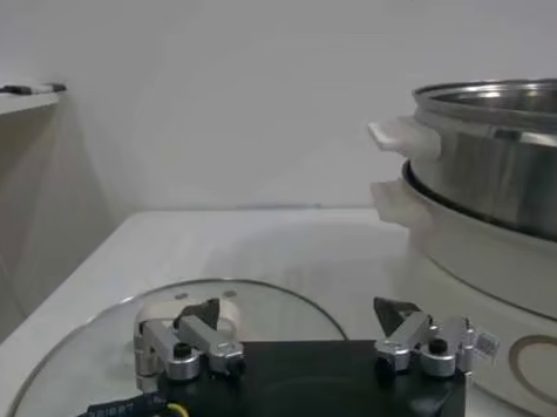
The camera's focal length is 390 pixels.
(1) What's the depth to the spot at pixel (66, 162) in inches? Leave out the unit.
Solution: 26.3
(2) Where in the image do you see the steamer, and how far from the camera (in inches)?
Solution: (538, 172), 8.9 in
